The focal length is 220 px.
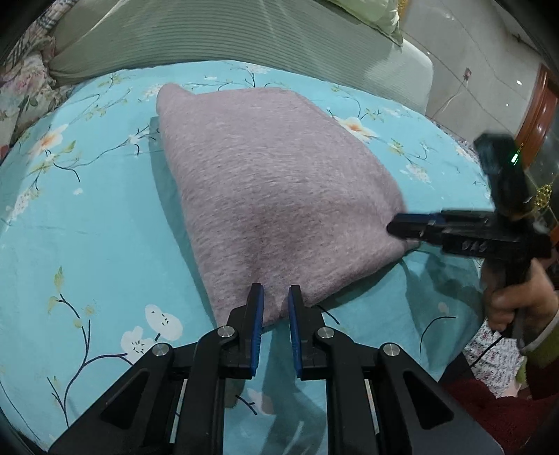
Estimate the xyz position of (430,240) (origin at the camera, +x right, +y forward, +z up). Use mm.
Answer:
(132, 149, -5)

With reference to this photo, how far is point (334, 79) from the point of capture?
50.7 cm

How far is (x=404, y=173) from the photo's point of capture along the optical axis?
28.4 centimetres

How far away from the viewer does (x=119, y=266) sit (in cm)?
12.0

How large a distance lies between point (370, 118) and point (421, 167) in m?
0.17

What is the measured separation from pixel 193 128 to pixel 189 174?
5.5cm

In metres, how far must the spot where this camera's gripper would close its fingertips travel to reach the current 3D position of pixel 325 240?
0.05

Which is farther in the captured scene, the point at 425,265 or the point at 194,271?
the point at 425,265

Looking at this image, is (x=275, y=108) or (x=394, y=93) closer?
(x=275, y=108)

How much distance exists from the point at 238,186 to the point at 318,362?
0.10m

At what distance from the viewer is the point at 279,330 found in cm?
11.8

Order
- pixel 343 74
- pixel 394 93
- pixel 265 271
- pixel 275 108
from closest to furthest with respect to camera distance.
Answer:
pixel 265 271 < pixel 275 108 < pixel 343 74 < pixel 394 93

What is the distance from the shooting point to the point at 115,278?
11.4cm

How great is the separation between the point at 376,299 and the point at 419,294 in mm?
58

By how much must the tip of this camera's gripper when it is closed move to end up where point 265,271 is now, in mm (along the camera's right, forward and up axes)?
(-6, -11, 15)

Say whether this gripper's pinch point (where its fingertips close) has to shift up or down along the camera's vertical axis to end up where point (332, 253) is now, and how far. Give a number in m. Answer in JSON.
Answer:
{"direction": "up", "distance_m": 0.023}

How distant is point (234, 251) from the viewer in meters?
0.12

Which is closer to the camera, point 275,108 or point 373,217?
point 373,217

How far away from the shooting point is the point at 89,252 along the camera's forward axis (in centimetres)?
11.7

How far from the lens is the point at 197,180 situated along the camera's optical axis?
12.8cm

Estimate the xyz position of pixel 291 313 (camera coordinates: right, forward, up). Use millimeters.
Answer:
(8, 95, -36)

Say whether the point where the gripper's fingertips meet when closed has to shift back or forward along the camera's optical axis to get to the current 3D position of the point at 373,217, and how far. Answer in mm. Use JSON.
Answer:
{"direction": "forward", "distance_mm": 39}

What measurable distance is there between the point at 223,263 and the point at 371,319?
0.364 feet

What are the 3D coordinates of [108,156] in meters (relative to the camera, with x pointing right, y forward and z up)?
(-0.191, 0.181, 0.090)

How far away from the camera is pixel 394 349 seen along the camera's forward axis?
63mm

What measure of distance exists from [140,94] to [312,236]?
0.39 metres

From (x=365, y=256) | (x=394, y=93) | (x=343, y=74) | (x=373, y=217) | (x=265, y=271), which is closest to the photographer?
(x=265, y=271)
